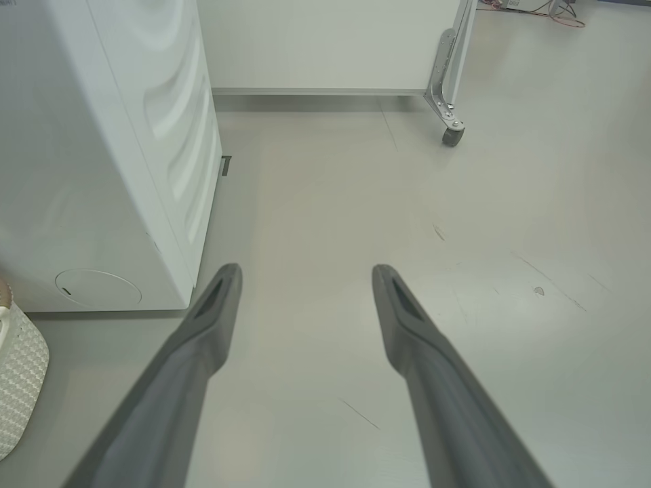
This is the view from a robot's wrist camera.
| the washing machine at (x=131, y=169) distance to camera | 30.8 centimetres |
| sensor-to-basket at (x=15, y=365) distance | 34.9 centimetres |
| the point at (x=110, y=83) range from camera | 26.4 centimetres |
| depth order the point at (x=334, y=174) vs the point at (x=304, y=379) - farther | the point at (x=334, y=174) |
